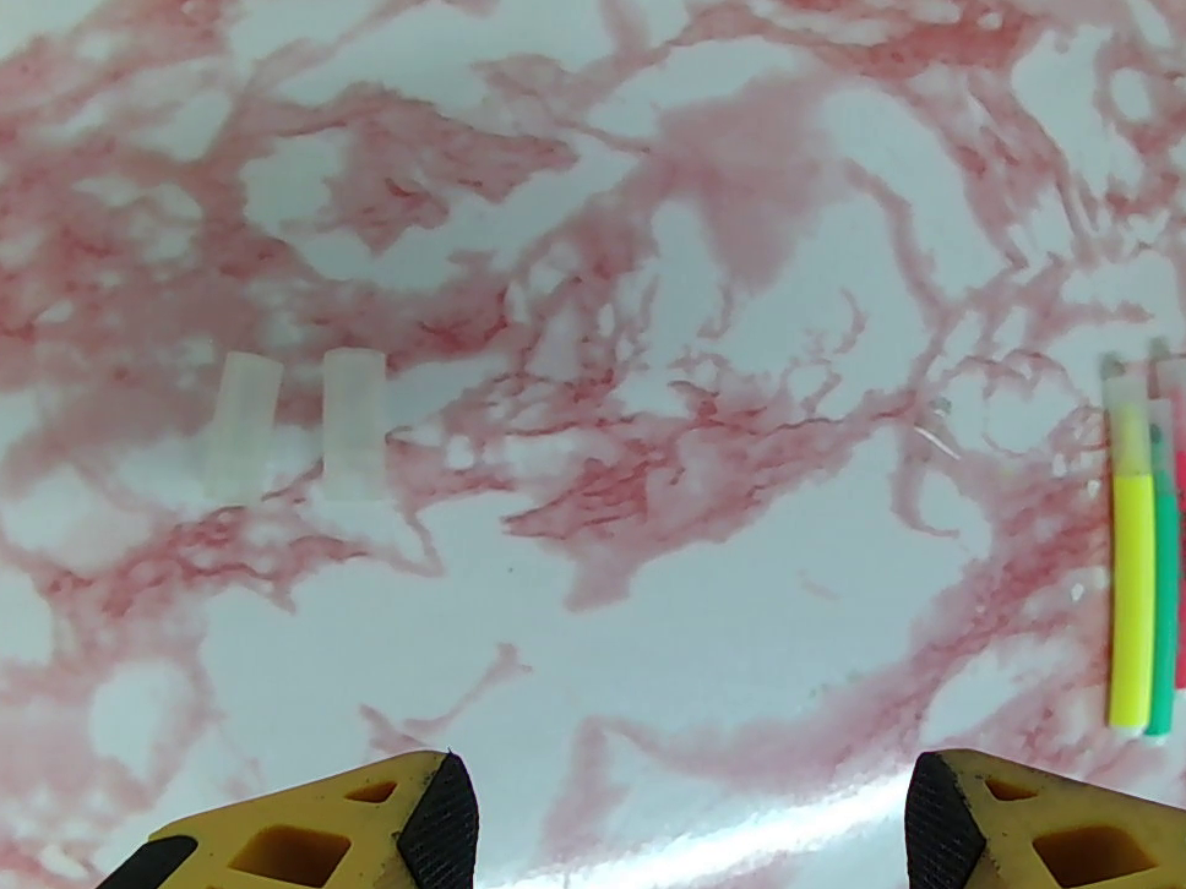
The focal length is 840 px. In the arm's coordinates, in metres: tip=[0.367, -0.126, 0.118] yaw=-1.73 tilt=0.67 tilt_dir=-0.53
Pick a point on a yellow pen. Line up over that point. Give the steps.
Yellow pen: pixel (1125, 392)
Going straight down, the gripper lands at: (519, 632)
Gap right in the image: about 0.206 m
Gap up in the image: about 0.067 m
Image right, in the arm's axes = (cos(yaw), sin(yaw)) = (cos(-1.73), sin(-1.73)) = (-0.159, -0.987)
Image up, in the arm's axes = (-sin(yaw), cos(yaw)) = (0.987, -0.159)
Move = gap right * image right + gap up * image up = 0.206 * (-0.159, -0.987) + 0.067 * (0.987, -0.159) = (0.033, -0.214) m
New position = tip + move = (0.367, -0.126) + (0.033, -0.214) = (0.400, -0.340) m
Distance to move = sqrt(0.033^2 + (-0.214)^2) = 0.217 m
Lined up before the move (within 0.02 m)? 0.217 >= 0.02, so no
